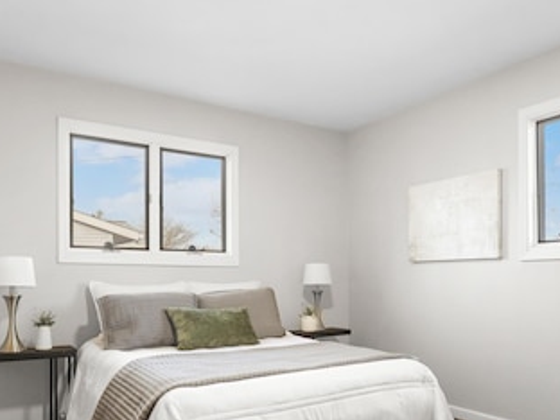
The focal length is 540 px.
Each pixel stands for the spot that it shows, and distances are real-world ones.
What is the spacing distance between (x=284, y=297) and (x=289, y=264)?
303 mm

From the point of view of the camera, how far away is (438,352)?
4120 millimetres

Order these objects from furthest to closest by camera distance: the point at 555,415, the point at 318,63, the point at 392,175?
the point at 392,175 > the point at 318,63 > the point at 555,415

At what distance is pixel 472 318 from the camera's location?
384cm

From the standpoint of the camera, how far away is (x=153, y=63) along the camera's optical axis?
13.3 ft

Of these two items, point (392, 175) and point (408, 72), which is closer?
point (408, 72)

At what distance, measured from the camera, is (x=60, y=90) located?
168 inches

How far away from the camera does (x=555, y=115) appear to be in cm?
341

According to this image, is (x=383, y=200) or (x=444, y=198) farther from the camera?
(x=383, y=200)

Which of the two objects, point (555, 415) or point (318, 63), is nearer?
point (555, 415)

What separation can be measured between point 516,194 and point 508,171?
0.60 ft

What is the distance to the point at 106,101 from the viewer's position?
4430mm

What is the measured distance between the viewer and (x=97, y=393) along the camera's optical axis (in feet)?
10.1

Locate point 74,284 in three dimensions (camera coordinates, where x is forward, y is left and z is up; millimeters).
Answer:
(4148, 1444, -557)

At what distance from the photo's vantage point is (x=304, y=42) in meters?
3.58

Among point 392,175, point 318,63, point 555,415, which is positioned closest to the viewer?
point 555,415

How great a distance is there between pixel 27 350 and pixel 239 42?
2.36m

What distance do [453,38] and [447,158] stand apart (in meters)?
1.09

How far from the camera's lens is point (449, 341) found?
4.03 m

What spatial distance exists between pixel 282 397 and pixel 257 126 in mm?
3048

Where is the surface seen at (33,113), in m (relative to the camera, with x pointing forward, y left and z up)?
(4.18, 1.66, 0.63)

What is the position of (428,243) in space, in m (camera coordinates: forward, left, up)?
(4.30, -1.22, -0.27)

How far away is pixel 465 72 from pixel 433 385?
2296 millimetres
